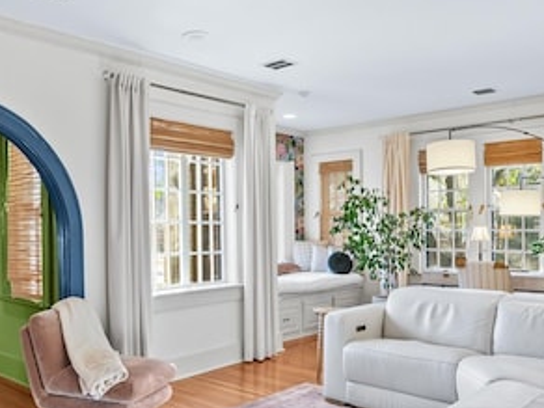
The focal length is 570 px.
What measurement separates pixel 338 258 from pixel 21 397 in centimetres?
466

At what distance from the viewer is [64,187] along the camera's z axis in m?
4.04

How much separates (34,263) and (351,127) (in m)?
5.03

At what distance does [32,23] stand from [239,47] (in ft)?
5.09

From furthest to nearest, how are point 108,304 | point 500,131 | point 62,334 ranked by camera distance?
point 500,131, point 108,304, point 62,334

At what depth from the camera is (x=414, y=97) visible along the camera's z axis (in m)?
6.65

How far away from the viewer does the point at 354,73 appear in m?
5.54

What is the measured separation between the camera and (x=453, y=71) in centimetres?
562

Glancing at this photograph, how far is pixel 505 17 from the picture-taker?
4233 mm

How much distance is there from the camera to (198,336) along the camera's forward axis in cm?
512

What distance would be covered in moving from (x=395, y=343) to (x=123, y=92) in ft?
9.07

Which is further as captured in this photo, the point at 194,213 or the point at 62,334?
the point at 194,213

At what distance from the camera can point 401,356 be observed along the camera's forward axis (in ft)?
12.9

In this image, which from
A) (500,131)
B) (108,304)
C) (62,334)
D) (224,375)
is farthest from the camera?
(500,131)

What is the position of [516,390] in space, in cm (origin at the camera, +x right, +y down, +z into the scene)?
(123, 96, 308)

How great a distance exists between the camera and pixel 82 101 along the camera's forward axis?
13.9 ft

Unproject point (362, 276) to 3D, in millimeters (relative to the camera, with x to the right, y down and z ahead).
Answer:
(1160, 988, 7827)

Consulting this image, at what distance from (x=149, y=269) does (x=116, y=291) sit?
38 centimetres

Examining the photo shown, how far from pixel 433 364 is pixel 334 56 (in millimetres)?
2584

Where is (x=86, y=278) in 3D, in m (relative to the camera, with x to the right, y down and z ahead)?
(-1.41, 0.57, 4.16)

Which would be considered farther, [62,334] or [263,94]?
[263,94]

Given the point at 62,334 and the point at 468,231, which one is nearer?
the point at 62,334

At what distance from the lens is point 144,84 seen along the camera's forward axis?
15.1 ft
